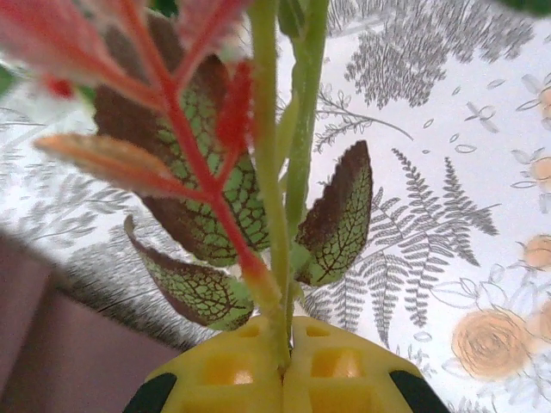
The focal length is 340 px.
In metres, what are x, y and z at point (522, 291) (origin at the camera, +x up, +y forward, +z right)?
(-0.046, 0.181, 0.133)

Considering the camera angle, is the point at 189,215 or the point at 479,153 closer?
the point at 189,215

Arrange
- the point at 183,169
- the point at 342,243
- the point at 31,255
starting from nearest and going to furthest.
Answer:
the point at 183,169 < the point at 342,243 < the point at 31,255

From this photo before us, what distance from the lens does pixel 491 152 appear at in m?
0.177

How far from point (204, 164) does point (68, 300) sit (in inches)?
8.08

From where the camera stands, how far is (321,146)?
18.7 cm

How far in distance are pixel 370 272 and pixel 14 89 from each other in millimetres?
242

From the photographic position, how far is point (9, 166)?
0.210 meters

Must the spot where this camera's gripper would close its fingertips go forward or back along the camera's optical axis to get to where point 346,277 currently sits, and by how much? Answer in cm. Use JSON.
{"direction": "forward", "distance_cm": 9.9}

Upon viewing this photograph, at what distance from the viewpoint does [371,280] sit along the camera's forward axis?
190 mm

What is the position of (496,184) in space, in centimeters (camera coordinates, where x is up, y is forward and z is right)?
(1.2, 17.8, 11.7)

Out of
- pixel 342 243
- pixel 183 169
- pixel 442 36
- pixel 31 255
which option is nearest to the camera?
pixel 183 169

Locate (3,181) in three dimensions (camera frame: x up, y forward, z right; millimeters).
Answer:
(15, 212, -175)

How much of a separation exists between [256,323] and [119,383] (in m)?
0.184

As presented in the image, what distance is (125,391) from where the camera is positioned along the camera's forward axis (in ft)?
0.706

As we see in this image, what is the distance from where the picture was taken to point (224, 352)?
0.071 metres

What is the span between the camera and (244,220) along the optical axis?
71 mm

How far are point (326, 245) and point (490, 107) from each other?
0.148 meters

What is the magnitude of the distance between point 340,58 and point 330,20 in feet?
0.069

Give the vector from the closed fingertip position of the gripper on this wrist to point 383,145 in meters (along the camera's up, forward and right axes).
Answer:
(0.069, 0.090, 0.056)

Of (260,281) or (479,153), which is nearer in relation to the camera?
(260,281)

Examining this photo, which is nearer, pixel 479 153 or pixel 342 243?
pixel 342 243

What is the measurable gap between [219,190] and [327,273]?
38 millimetres

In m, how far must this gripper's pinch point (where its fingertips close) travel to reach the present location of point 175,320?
0.135

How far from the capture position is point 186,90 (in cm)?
5.8

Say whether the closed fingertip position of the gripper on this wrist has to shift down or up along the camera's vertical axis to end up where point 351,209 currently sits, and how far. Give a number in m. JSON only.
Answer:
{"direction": "up", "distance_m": 0.035}

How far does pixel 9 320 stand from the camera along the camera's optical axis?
8.68 inches
